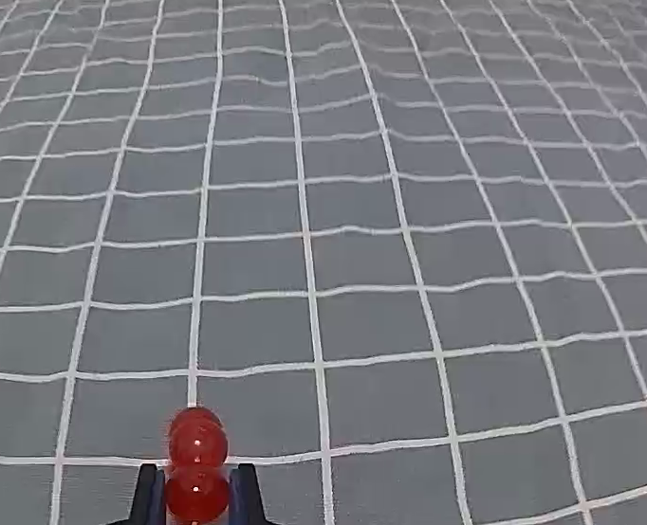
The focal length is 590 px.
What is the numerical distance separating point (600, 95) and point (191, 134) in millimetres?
310

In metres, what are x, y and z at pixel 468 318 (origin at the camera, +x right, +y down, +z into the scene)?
(0.064, 0.023, 0.250)

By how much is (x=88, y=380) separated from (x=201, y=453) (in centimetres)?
11.6

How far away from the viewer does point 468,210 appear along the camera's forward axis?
0.299 meters

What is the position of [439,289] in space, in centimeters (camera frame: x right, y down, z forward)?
(5.2, 1.1, 26.0)

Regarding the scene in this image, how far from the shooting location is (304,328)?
240mm

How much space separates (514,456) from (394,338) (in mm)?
69

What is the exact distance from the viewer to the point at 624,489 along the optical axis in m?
0.198

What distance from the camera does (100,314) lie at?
0.237 metres

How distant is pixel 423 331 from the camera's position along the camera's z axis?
0.244 m

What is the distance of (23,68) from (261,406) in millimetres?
331

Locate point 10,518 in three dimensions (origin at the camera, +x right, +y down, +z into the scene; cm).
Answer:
(-11.0, 9.1, 17.2)

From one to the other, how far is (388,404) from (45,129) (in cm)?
26.4

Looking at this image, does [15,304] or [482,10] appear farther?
[482,10]

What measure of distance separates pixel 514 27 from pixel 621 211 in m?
0.229

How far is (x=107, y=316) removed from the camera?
236mm

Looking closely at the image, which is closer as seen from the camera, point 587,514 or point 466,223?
point 587,514

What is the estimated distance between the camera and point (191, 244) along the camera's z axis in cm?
26.9

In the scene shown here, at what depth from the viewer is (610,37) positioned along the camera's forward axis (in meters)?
0.483

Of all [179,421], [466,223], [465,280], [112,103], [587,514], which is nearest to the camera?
[179,421]

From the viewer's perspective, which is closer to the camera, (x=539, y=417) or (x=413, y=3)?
(x=539, y=417)

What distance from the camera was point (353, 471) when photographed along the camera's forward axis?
0.198 m

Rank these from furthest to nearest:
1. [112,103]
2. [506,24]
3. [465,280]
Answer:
1. [506,24]
2. [112,103]
3. [465,280]
